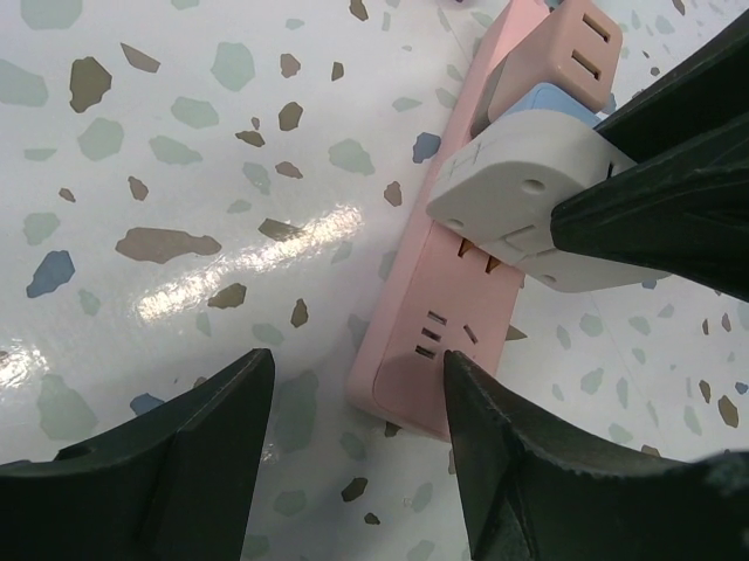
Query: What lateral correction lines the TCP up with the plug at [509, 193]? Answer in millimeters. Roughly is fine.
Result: right: 41 millimetres
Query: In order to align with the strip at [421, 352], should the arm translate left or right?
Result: right
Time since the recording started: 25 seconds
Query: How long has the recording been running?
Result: 25 seconds
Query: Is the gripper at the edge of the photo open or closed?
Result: It is open.
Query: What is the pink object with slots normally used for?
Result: It is normally used to supply power to devices plugged into it.
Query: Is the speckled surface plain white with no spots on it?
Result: No, it has coloured spots.
